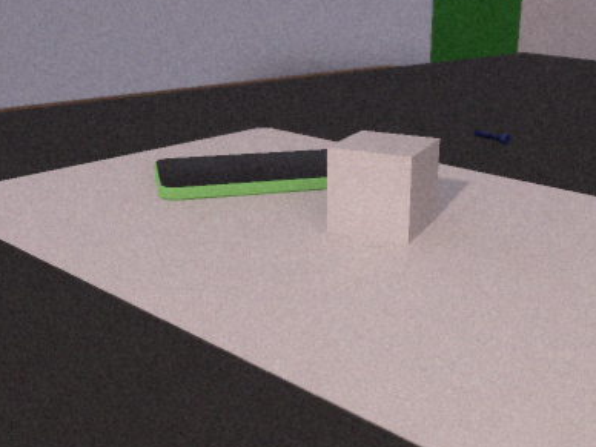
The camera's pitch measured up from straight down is 71 degrees.
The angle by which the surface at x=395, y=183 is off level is 90 degrees.
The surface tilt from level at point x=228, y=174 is 0 degrees.
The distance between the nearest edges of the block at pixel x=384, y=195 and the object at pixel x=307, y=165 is 3.9 cm.
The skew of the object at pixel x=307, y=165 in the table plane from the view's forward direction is 77 degrees.
